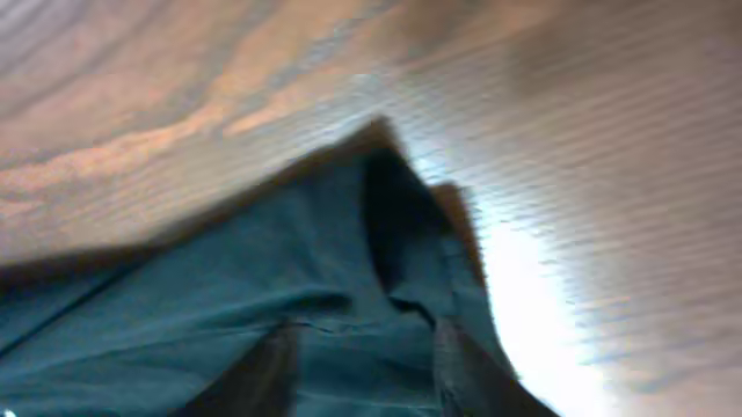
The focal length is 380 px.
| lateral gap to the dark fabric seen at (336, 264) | 15 mm left. |
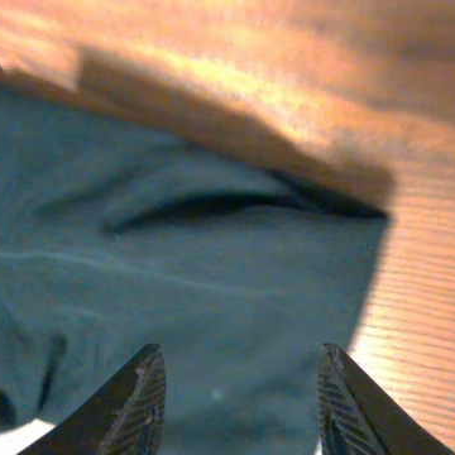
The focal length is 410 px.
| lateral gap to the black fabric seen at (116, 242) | 69 mm left. |
